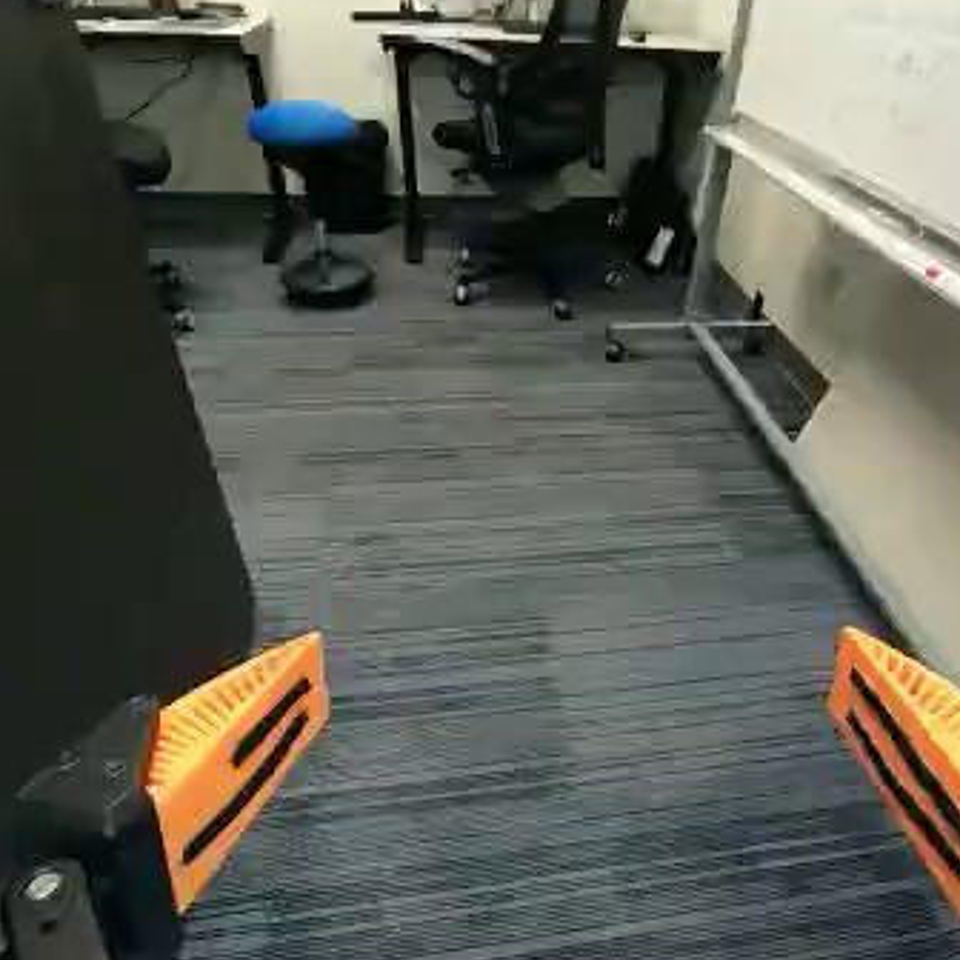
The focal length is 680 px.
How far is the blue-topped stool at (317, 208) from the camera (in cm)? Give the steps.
Physical size ≈ 61.7 cm
Endpoints: (317, 104), (317, 307)
Size in pixels = 307 - 104 = 203 px
Distance = focal length × physical size / size in pixels = 680 × 61.7 / 203 = 206.7 cm
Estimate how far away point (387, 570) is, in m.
1.401
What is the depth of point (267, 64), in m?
2.679
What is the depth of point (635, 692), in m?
1.199
